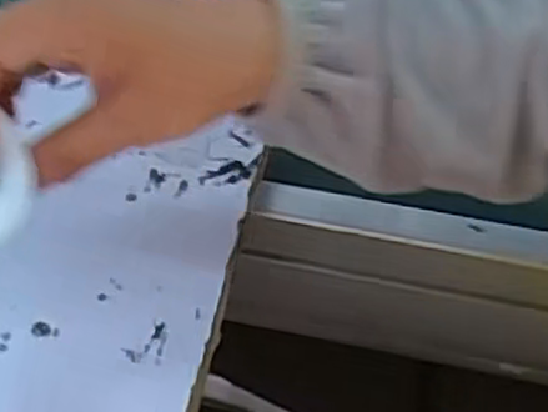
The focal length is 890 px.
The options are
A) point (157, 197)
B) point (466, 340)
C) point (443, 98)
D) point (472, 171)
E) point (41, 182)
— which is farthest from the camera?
point (466, 340)

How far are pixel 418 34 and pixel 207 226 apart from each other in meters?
0.149

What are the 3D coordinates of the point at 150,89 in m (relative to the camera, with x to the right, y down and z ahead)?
(-0.045, -0.043, 0.325)

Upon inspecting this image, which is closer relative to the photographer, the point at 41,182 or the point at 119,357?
the point at 41,182

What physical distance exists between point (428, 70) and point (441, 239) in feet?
0.493

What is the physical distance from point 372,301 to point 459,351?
2.89 inches

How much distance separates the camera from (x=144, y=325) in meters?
0.404

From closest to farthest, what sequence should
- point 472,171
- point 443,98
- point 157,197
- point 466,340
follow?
1. point 443,98
2. point 472,171
3. point 157,197
4. point 466,340

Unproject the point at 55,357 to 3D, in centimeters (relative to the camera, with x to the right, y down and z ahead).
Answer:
(-9.5, 6.5, 39.5)

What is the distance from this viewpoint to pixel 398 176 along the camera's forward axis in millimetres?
395

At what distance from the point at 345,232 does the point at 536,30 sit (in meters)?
0.166

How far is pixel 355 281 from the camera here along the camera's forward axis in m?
0.529

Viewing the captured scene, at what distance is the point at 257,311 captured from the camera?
0.584m

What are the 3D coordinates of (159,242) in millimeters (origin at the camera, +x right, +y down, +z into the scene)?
(-55, 17, 434)

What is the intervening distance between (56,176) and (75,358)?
0.105 meters

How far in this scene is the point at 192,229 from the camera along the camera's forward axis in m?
0.439

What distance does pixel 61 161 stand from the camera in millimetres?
320

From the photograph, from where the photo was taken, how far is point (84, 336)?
15.76 inches

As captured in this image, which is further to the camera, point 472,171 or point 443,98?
point 472,171

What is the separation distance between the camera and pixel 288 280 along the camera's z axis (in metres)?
0.543

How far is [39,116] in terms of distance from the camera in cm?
46.9

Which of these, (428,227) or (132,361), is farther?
(428,227)

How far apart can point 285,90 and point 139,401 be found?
0.148m
